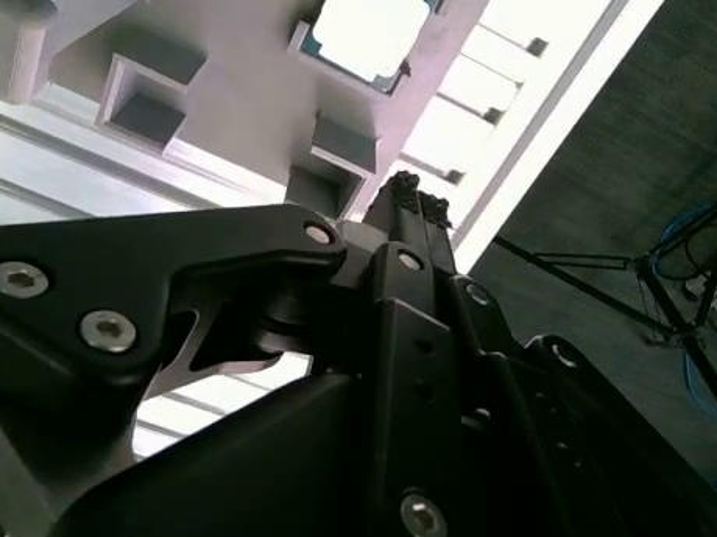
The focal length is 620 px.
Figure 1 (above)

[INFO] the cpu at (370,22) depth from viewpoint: 27.5 centimeters
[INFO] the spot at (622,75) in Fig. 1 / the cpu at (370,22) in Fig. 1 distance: 102.8 centimeters
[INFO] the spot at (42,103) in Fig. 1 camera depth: 32.2 centimeters
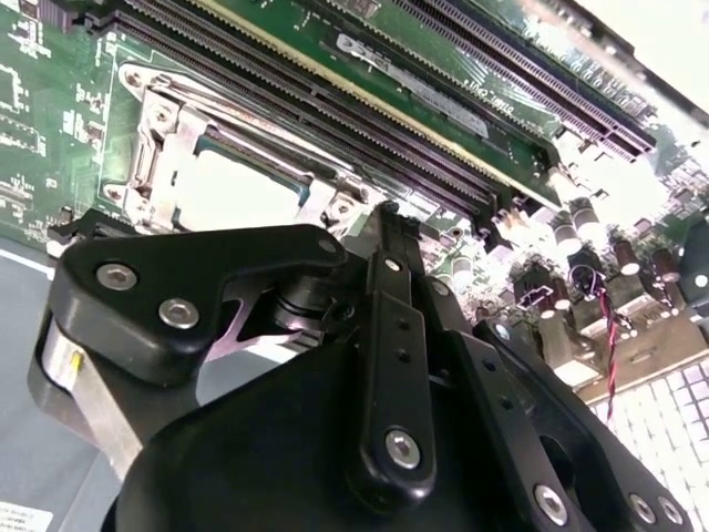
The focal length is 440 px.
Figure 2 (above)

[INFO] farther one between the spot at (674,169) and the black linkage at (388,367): The spot at (674,169)
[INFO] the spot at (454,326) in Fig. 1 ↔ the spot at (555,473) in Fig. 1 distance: 4.1 centimeters
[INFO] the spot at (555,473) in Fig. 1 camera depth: 7.8 centimeters
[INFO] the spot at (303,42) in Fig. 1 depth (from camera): 28.3 centimeters
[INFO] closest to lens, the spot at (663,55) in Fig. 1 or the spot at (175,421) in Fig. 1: The spot at (175,421) in Fig. 1
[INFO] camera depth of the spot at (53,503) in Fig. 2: 16.5 centimeters
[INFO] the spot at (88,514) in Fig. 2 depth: 16.7 centimeters
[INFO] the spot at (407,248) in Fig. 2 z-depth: 14.3 centimeters
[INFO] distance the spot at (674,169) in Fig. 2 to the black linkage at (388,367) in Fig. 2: 12.8 centimeters
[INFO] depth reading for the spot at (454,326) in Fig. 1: 11.5 centimeters
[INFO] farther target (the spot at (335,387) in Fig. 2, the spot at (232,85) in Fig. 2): The spot at (232,85) in Fig. 2
